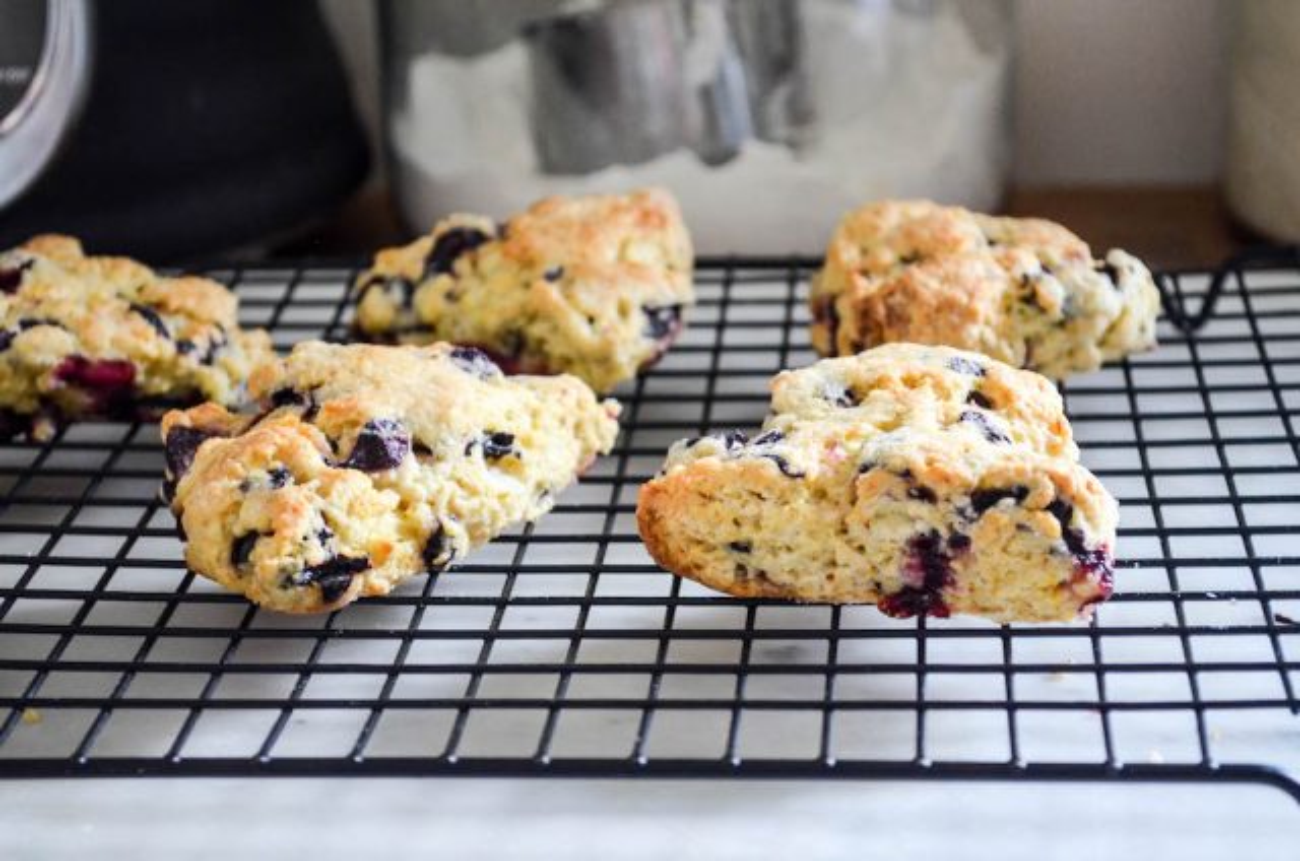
3D distance between the spot at pixel [927, 602] and the scone at [892, 494]	0.021 metres
the dark blueberry in scone at [929, 577] camera distance	0.504 metres
direct distance the spot at pixel [563, 407]–the dark blueberry in scone at [929, 577]	0.094 metres
the spot at pixel [927, 602] compared to the spot at pixel [1010, 336], nearer	the spot at pixel [927, 602]
viewer distance to the scone at [892, 494]	0.503 metres
est. distance the spot at pixel [663, 494] to the spot at pixel [1010, 336]	0.109 metres
depth to the spot at pixel [663, 494]	0.515 metres
